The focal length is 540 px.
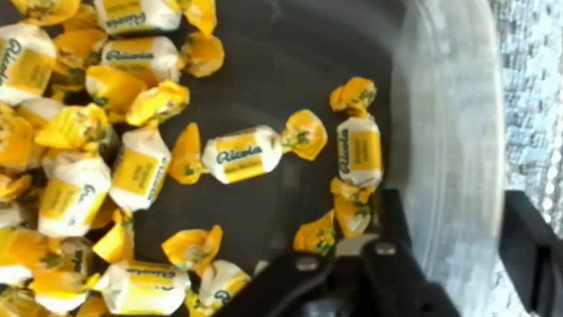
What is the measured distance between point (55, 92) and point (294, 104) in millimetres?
74

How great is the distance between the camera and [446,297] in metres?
0.10

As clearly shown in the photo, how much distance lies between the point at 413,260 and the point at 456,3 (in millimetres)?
82

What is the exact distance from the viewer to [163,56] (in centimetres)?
17.5

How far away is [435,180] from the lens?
0.526 feet

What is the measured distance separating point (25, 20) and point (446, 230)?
14.3 cm

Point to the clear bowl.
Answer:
(457, 113)

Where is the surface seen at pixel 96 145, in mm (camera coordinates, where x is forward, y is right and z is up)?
(173, -55, 4)

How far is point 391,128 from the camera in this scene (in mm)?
178

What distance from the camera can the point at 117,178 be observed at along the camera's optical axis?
172 millimetres

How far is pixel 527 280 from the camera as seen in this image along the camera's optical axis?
0.14 meters

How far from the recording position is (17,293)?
0.590 ft

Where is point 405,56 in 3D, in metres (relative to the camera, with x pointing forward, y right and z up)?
(0.173, 0.041, 0.033)

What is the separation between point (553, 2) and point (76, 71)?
16.1cm

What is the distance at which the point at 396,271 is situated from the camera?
115 mm
